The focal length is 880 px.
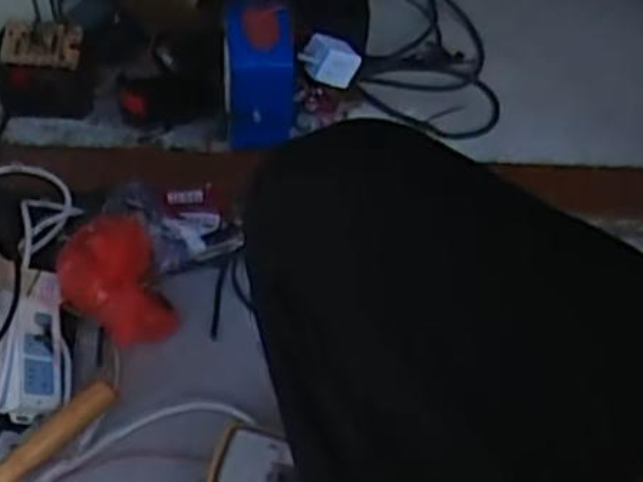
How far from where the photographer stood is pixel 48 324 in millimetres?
843

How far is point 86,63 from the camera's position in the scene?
105.1 cm

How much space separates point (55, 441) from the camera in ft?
2.568

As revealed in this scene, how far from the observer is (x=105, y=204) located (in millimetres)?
914

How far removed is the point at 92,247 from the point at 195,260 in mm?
164

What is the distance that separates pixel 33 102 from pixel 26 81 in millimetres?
49

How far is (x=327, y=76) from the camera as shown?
1070mm

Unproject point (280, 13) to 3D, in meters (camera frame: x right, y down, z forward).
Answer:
(-0.046, -0.253, 0.978)

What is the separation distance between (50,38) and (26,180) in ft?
0.584

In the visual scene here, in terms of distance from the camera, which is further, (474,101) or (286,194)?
(474,101)

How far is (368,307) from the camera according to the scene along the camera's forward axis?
455 mm

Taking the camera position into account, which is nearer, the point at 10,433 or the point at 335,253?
the point at 335,253

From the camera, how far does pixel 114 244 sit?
83.5cm

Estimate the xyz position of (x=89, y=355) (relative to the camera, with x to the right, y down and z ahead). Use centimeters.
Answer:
(-23.4, 11.5, 87.8)

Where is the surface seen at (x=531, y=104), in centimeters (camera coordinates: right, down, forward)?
(27.4, -17.9, 115.9)

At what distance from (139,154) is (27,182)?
13.9cm

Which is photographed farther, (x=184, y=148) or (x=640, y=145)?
(x=640, y=145)

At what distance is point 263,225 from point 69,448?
18.47 inches

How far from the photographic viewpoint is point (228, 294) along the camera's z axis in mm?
928

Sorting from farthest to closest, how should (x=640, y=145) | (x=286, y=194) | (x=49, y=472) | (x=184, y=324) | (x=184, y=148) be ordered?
1. (x=640, y=145)
2. (x=184, y=148)
3. (x=184, y=324)
4. (x=49, y=472)
5. (x=286, y=194)

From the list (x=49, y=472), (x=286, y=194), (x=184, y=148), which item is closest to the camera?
(x=286, y=194)

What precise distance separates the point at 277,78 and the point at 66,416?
1.379 ft

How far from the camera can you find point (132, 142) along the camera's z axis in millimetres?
1047
